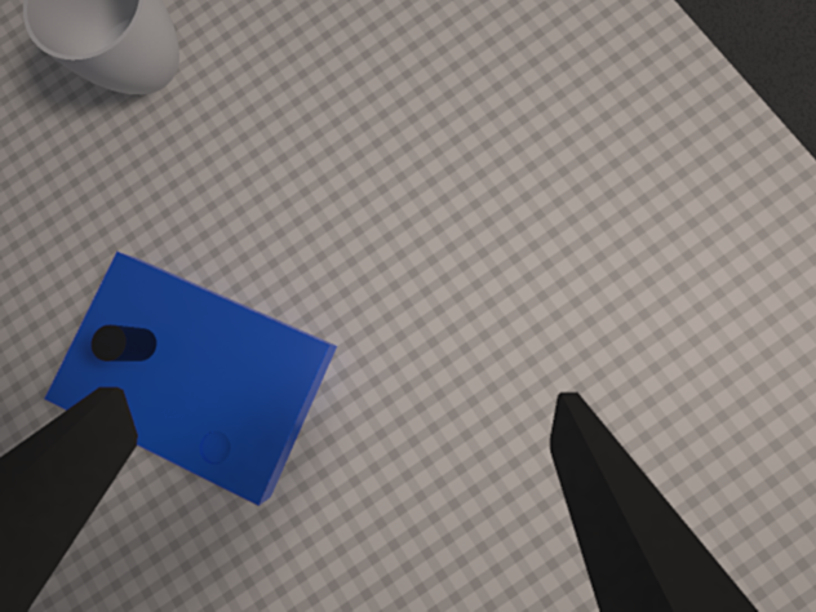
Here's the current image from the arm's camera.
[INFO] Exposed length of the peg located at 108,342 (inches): 1
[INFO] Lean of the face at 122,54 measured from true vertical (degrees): 1
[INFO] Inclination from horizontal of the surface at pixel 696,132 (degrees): 0
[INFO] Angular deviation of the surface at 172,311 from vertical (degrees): 90
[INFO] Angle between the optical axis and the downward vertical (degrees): 9
